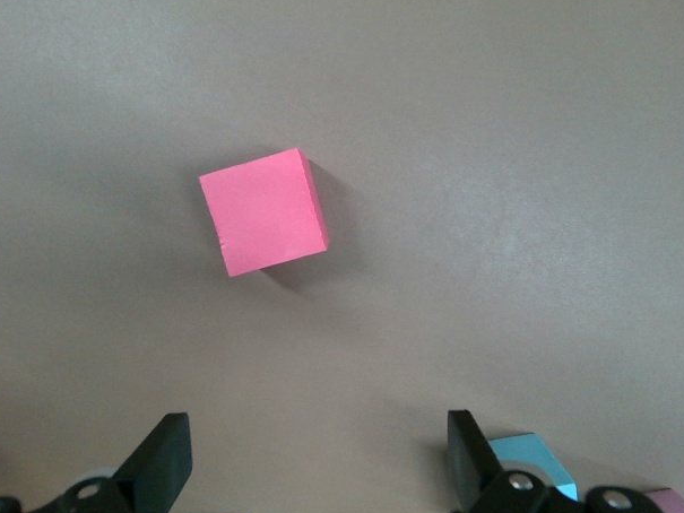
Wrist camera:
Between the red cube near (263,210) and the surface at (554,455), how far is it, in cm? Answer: 28.1
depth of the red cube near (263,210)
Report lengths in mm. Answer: 248
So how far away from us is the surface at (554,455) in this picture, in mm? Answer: 325
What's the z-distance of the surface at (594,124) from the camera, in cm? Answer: 29.4
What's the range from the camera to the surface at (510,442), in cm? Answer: 31.7
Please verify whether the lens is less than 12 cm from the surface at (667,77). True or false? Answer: false
